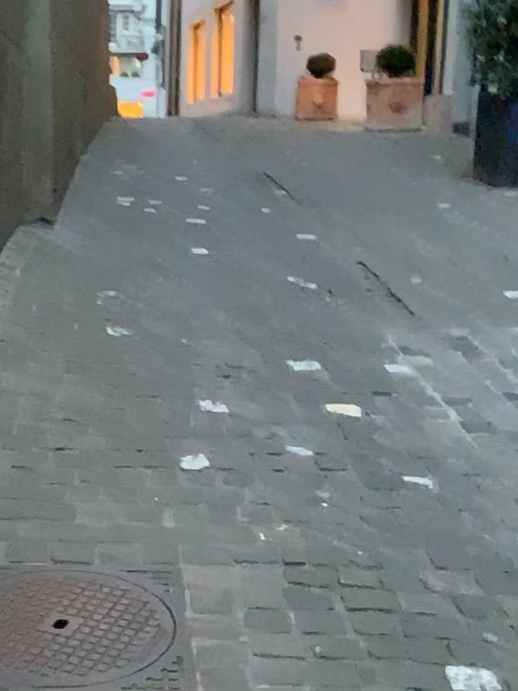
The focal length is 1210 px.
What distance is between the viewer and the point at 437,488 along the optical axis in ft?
10.6

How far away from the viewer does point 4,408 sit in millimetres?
3533

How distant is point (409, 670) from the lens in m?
2.34

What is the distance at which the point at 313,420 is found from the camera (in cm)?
366

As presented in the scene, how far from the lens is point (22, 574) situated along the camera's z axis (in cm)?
261

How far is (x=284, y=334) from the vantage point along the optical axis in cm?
451

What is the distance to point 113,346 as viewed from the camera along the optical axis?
13.8ft
